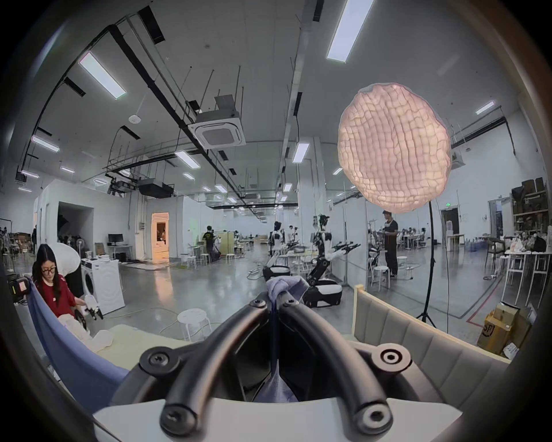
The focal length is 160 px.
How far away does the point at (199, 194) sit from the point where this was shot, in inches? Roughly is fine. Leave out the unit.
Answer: 297
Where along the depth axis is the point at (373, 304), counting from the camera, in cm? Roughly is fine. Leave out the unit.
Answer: 77
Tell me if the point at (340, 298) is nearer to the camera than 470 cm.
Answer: yes
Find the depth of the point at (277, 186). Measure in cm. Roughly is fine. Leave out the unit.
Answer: 763
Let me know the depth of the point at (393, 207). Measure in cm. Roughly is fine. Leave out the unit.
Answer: 95
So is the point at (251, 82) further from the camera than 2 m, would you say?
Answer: yes
